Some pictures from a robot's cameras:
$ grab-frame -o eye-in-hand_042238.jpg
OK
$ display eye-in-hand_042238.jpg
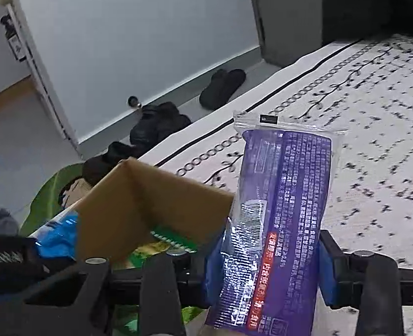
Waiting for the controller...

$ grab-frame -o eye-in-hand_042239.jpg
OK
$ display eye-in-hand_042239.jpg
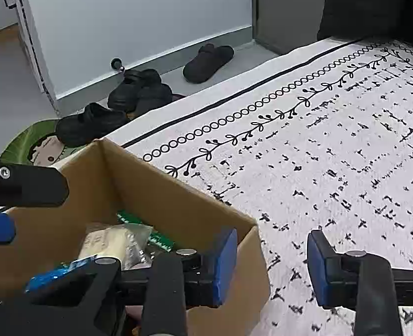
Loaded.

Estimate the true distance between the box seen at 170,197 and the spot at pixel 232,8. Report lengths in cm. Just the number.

146.9

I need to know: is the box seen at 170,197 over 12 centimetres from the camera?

yes

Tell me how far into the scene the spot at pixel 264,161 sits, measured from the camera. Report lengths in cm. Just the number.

38.2

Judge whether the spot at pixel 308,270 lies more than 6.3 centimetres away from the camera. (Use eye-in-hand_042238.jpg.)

yes

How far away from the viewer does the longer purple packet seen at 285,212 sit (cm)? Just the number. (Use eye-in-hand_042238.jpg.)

13.0

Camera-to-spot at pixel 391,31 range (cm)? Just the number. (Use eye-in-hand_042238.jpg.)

53.5

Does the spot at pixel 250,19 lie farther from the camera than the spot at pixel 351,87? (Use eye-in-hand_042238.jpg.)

yes

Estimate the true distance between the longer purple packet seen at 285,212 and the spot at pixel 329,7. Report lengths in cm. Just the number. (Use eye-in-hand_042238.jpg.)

54.0

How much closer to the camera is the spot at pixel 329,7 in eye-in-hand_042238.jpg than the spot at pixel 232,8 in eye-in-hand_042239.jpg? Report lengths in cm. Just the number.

98.2

